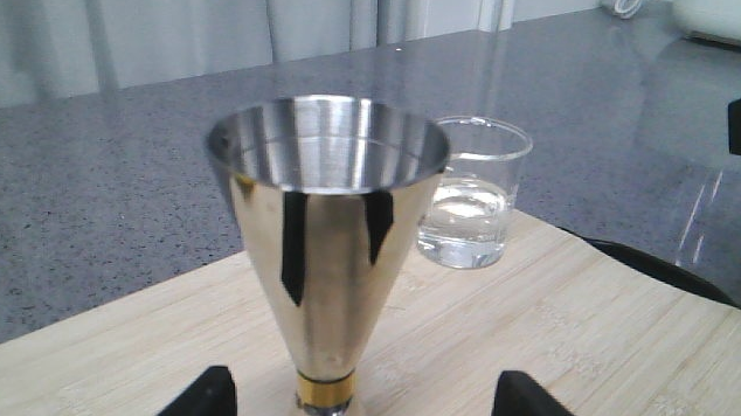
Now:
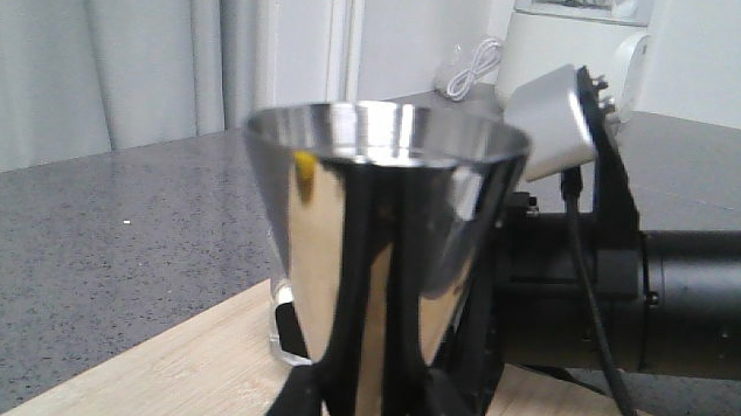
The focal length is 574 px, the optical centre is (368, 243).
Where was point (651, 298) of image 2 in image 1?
moved
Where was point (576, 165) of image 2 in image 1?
moved
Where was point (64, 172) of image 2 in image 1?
[234, 81]
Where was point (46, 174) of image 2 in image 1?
[218, 82]
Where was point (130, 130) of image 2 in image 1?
[290, 45]
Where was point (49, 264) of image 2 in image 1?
hidden
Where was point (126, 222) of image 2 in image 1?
hidden
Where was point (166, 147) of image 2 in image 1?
[322, 62]
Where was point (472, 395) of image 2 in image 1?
moved
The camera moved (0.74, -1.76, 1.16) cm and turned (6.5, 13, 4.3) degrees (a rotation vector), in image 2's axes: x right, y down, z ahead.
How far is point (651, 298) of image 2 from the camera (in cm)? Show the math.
Same point in image 1: it moved, so can't triangulate
Depth ~ 21.1 cm
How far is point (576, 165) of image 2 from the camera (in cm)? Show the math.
Same point in image 1: it moved, so can't triangulate
Depth ~ 19.9 cm
